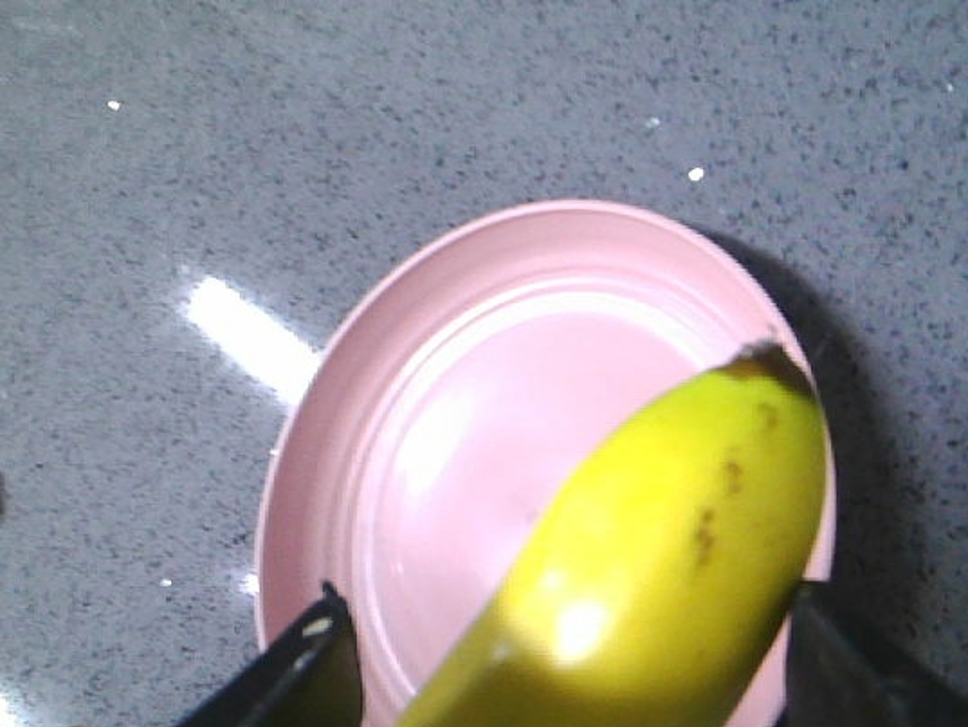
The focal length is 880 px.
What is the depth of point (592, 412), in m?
0.28
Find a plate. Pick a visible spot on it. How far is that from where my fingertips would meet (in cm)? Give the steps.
Where the fingertips would meet: at (560, 654), depth ≈ 11.7 cm
Plate: at (538, 323), depth ≈ 29.4 cm
Forward = object depth - fingertip depth = 29.4 - 11.7 = 17.7 cm
Right of the fingertips ≈ -0.6 cm
Down from the fingertips ≈ -6.2 cm
Total distance = sqrt(forward^2 + right^2 + down^2) = sqrt(17.7^2 + (-0.6)^2 + (-6.2)^2) = 18.8 cm
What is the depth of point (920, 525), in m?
0.22
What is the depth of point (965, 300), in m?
0.23
